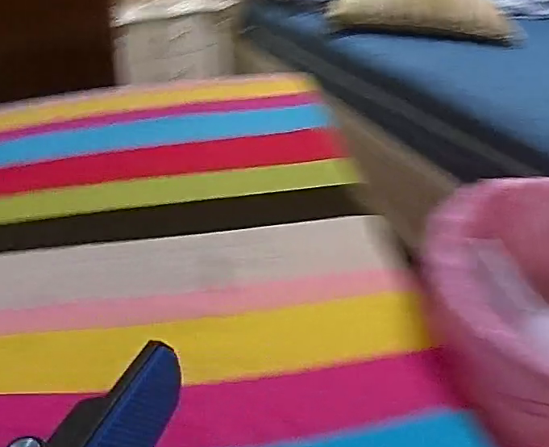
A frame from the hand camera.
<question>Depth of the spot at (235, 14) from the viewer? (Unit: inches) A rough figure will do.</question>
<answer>77 inches from the camera.</answer>
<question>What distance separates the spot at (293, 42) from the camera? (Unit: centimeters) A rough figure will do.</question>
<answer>Its depth is about 155 centimeters.</answer>
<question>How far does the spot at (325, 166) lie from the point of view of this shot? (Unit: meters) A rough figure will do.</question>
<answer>Its depth is about 0.44 meters.</answer>
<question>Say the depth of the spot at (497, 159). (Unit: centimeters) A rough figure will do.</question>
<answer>Maybe 85 centimeters.</answer>
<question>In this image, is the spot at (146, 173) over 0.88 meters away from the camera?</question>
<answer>no</answer>
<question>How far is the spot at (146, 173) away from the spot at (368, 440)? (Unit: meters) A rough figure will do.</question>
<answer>~0.31 meters</answer>
